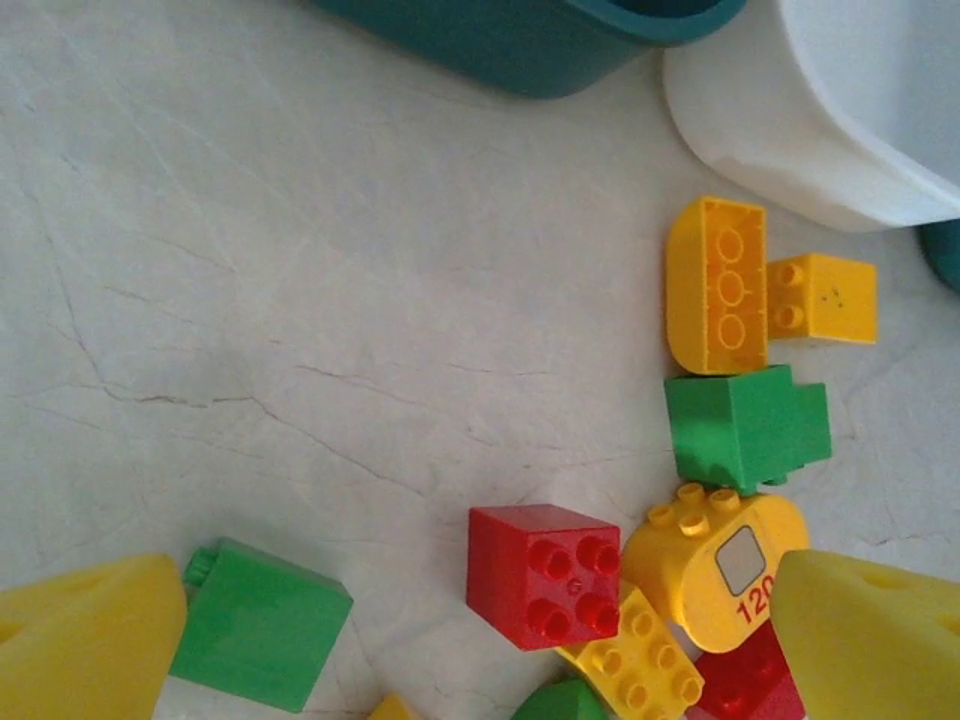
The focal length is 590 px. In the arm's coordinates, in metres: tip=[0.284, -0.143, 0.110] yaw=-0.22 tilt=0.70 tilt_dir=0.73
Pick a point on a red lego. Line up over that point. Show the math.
Red lego: at (543, 573)
Where the gripper would land: (338, 507)
Error right in the picture ≈ 0.044 m
Error up in the picture ≈ -0.015 m
Picture right, in the arm's axes = (cos(yaw), sin(yaw)) = (cos(-0.22), sin(-0.22)) = (0.976, -0.218)
Picture up, in the arm's axes = (-sin(yaw), cos(yaw)) = (0.218, 0.976)
Move = error right × picture right + error up × picture up = 0.044 × (0.976, -0.218) + (-0.015) × (0.218, 0.976) = (0.040, -0.024) m
Goal = tip + move = (0.284, -0.143) + (0.040, -0.024) = (0.324, -0.167) m
Length of the move = √(0.040² + (-0.024)²) = 0.047 m
Lined up before the move (within 0.02 m)? 0.047 ≥ 0.02, so no
